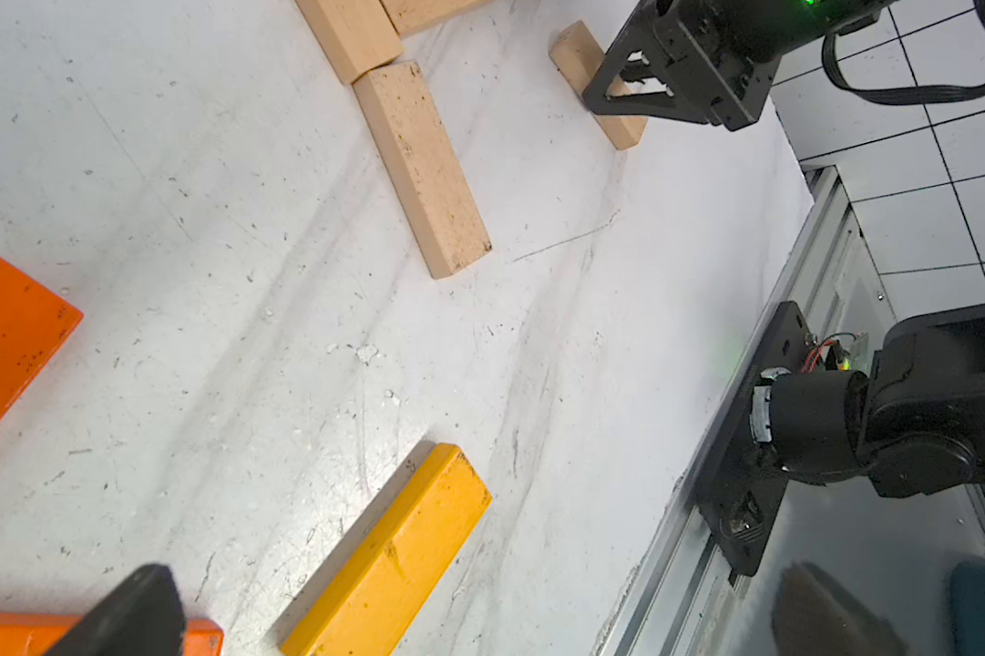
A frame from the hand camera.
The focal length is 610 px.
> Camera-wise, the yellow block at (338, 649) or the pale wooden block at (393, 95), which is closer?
the yellow block
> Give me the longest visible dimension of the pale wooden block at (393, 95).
approx. 0.089 metres
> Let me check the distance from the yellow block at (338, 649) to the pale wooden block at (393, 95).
approx. 0.196 metres
